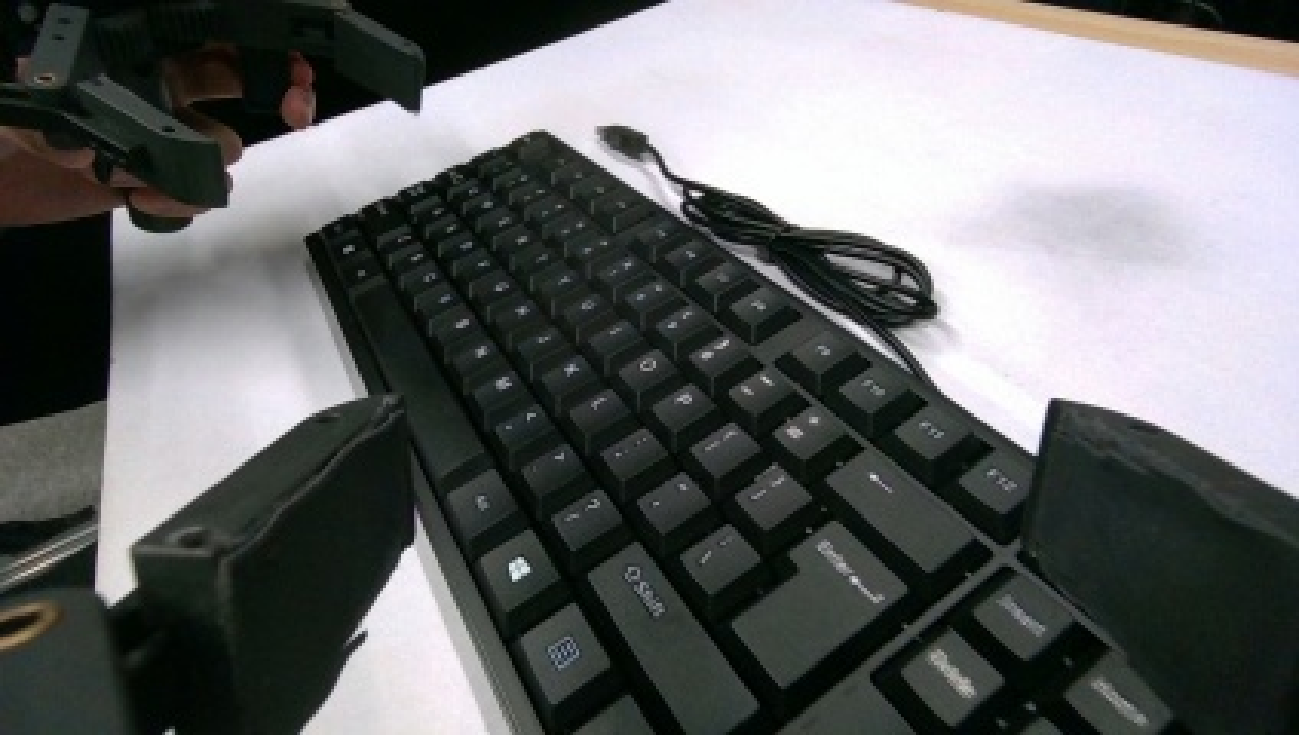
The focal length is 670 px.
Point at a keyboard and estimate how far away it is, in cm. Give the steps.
Position in the image: (724, 509)
Edges: (457, 604), (939, 392)
Size in pixels = √((939 - 457)² + (604 - 392)²) = 527 px
Physical size ≈ 13.1 cm
Distance from the camera = focal length × physical size / size in pixels = 670 × 13.1 / 527 = 16.7 cm
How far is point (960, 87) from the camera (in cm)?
34.5
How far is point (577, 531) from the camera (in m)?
0.159
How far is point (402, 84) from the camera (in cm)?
26.7
